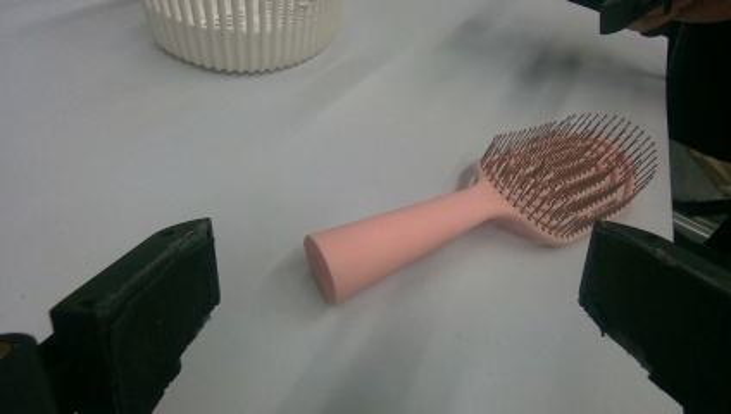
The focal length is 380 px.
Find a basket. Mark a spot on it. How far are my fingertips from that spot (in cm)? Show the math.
Where the fingertips would meet: pixel (397, 232), depth ≈ 11.4 cm
Basket: pixel (245, 30), depth ≈ 23.2 cm
Forward = object depth − fingertip depth = 23.2 − 11.4 = 11.8 cm
Right of the fingertips ≈ -8.4 cm
Down from the fingertips ≈ -11.8 cm
Straight-line distance = √(forward² + right² + down²) = √(11.8² + (-8.4)² + (-11.8)²) = 18.7 cm
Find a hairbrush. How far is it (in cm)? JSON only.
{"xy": [481, 211], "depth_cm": 19.1}
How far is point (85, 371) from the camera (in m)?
0.06
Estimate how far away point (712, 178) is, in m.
1.51
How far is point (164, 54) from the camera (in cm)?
26.1
